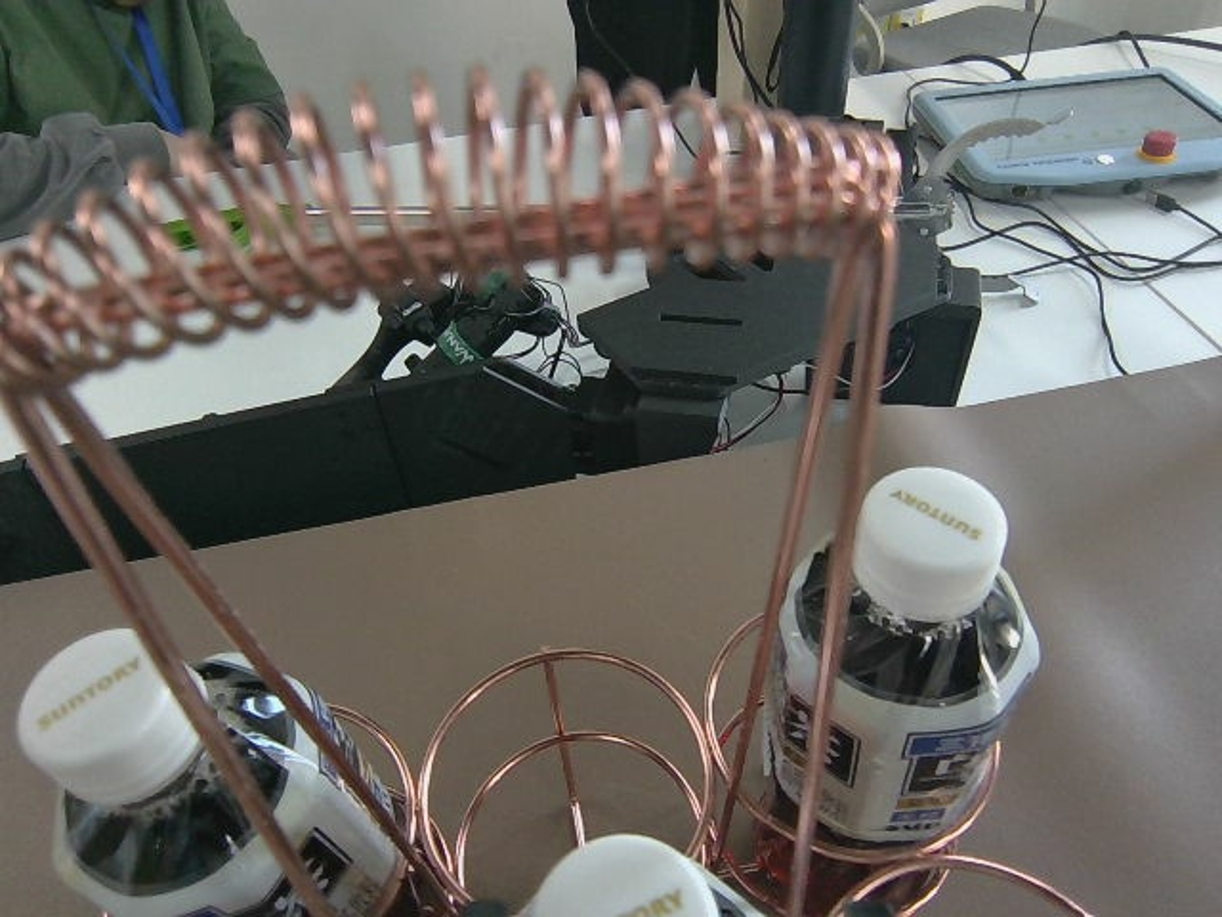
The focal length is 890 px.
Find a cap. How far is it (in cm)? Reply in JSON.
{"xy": [104, 725], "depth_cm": 16.7}
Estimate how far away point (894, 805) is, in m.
0.23
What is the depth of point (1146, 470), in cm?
48.2
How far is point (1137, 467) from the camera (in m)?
0.48
